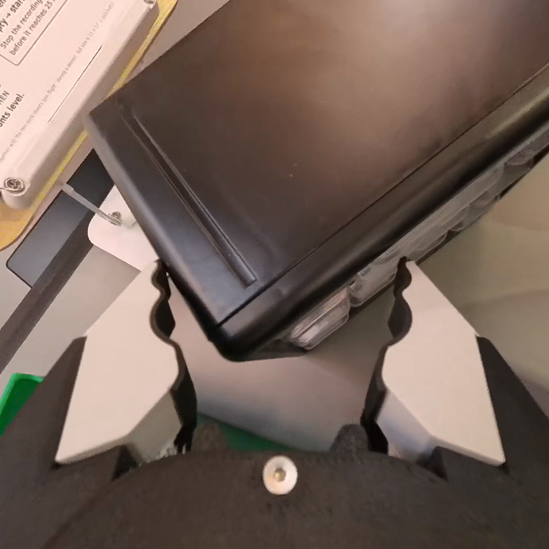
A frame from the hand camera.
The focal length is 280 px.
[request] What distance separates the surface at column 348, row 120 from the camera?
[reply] 11.7 centimeters
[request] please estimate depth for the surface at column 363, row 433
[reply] 5.6 centimeters
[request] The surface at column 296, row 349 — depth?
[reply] 22.9 centimeters
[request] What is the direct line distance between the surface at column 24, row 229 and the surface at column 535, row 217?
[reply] 48.6 centimeters
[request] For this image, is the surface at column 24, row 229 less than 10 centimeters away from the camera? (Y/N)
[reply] N
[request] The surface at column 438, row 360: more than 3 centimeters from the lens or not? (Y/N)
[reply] Y
